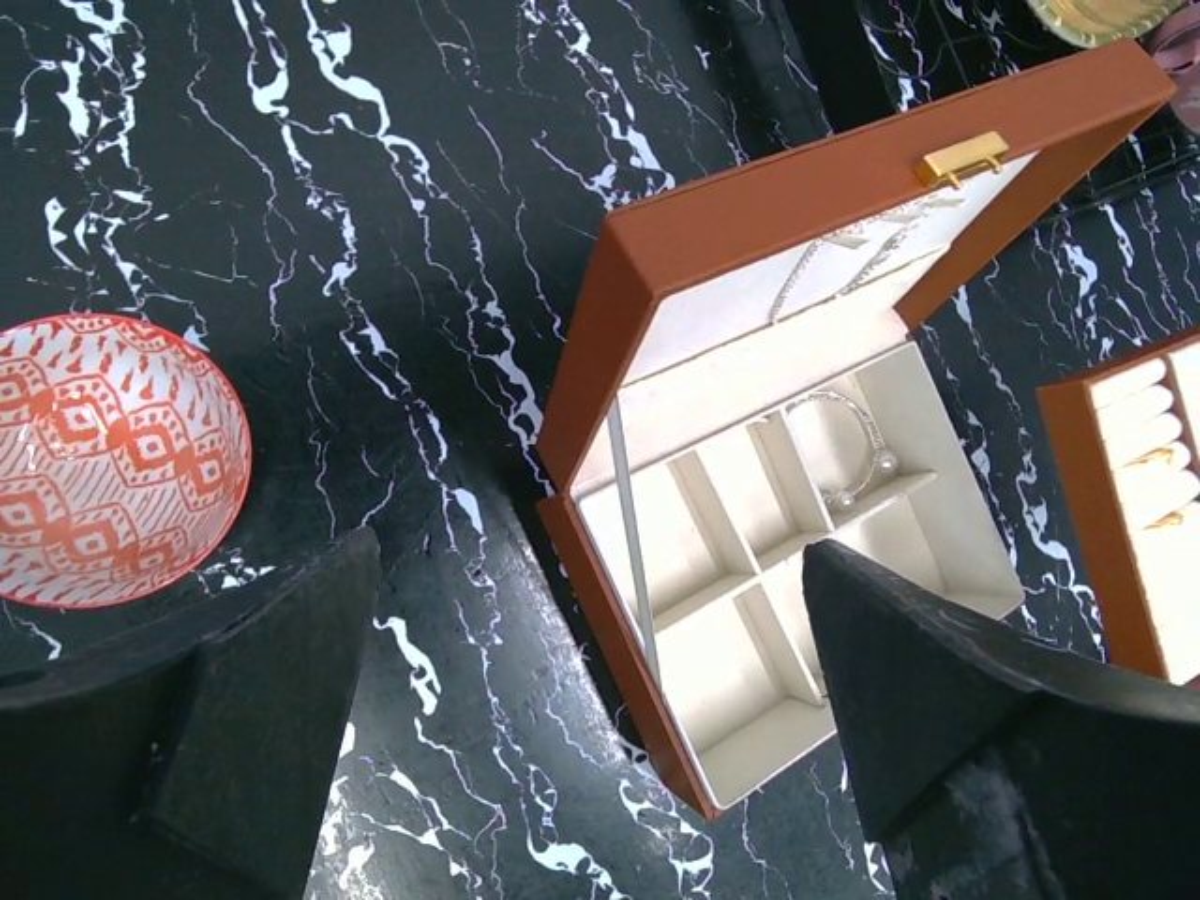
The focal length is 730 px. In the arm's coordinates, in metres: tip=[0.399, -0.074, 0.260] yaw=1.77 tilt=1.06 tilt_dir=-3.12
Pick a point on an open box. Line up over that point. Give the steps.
Open box: at (788, 207)
Spot straight below the gripper: (449, 566)
Gap right in the picture ≈ 0.064 m
Gap up in the picture ≈ 0.098 m
Picture right, in the arm's axes = (cos(yaw), sin(yaw)) = (cos(1.77), sin(1.77)) = (-0.198, 0.980)
Picture up, in the arm's axes = (-sin(yaw), cos(yaw)) = (-0.980, -0.198)
Move = gap right × picture right + gap up × picture up = 0.064 × (-0.198, 0.980) + 0.098 × (-0.980, -0.198) = (-0.109, 0.043) m
Target = tip + move = (0.399, -0.074) + (-0.109, 0.043) = (0.290, -0.031) m
Length of the move = √((-0.109)² + 0.043²) = 0.117 m
Already lined up (within 0.02 m)? 0.117 ≥ 0.02, so no
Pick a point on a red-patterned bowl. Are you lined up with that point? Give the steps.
Red-patterned bowl: at (94, 460)
Spot straight below the gripper: (449, 566)
Gap right in the picture ≈ -0.162 m
Gap up in the picture ≈ 0.043 m
Picture right, in the arm's axes = (cos(yaw), sin(yaw)) = (cos(1.77), sin(1.77)) = (-0.198, 0.980)
Picture up, in the arm's axes = (-sin(yaw), cos(yaw)) = (-0.980, -0.198)
Move = gap right × picture right + gap up × picture up = -0.162 × (-0.198, 0.980) + 0.043 × (-0.980, -0.198) = (-0.010, -0.167) m
Target = tip + move = (0.399, -0.074) + (-0.010, -0.167) = (0.389, -0.241) m
Length of the move = √((-0.010)² + (-0.167)²) = 0.167 m
Lined up (within 0.02 m)? 0.167 ≥ 0.02, so no
